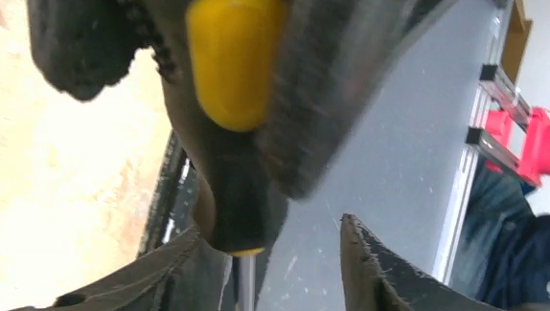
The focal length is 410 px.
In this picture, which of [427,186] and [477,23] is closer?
[427,186]

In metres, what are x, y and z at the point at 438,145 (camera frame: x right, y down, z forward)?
(0.245, -0.014, 0.599)

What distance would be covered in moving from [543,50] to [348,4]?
2.521 metres

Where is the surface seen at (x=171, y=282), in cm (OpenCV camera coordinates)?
(-2.1, 2.6, 8.5)

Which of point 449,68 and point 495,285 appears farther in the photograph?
point 495,285

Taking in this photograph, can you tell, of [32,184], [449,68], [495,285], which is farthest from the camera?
[495,285]

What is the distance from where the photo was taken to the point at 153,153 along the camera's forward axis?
28.6 cm

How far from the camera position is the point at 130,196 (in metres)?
0.278

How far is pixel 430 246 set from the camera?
0.633 meters

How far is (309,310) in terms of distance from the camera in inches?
17.08

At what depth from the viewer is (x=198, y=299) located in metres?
0.104

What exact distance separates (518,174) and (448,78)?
1.323ft

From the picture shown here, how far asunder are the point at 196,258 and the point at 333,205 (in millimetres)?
346

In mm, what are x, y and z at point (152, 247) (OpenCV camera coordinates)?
(-86, 65, 299)

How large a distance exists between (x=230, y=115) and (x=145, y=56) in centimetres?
23.1

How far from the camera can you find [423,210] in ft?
1.963

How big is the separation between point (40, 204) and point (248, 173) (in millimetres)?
211

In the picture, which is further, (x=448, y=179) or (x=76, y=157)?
(x=448, y=179)

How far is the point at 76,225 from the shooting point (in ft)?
0.843

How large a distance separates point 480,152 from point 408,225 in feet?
0.804

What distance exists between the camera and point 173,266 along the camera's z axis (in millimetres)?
94

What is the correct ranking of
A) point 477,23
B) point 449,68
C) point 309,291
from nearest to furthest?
point 309,291 < point 449,68 < point 477,23

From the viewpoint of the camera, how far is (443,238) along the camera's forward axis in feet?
2.180
